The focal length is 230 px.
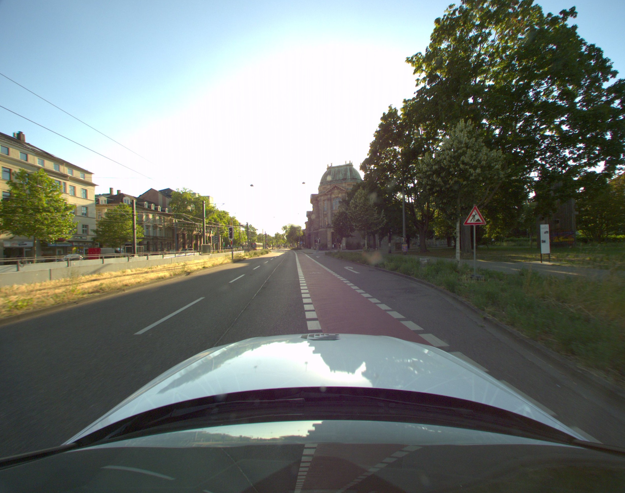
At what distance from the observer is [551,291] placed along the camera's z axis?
531cm

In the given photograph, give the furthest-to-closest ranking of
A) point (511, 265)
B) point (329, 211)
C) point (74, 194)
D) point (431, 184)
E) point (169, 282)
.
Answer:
1. point (329, 211)
2. point (74, 194)
3. point (511, 265)
4. point (431, 184)
5. point (169, 282)

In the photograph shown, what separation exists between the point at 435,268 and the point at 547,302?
248 inches

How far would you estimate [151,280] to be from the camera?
9.77 m

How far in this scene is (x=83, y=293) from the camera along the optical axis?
7.25 meters

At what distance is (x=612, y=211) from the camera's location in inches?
1294

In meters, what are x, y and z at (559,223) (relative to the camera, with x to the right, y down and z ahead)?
(28.67, -2.56, 27.61)

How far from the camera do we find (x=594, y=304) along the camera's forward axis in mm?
4249

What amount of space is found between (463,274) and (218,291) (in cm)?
983

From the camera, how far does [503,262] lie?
13558 millimetres

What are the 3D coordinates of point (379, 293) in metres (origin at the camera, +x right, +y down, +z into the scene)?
(1.97, 1.51, 7.34)

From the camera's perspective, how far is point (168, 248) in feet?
252

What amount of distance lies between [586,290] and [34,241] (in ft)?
188

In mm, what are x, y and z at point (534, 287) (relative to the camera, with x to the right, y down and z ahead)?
(5518, 1051, 5920)

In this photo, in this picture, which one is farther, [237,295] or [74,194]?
[74,194]

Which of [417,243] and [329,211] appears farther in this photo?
[329,211]

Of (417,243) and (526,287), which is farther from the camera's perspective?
(417,243)

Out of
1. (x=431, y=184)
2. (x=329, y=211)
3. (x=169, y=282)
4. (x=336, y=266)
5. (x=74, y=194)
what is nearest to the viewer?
(x=169, y=282)

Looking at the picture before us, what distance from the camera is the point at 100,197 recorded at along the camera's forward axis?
58426 millimetres

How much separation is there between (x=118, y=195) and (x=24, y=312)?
76512 millimetres

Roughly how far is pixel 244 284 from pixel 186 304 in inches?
128

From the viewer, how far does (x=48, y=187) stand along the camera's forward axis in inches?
1198

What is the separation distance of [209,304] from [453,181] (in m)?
10.2
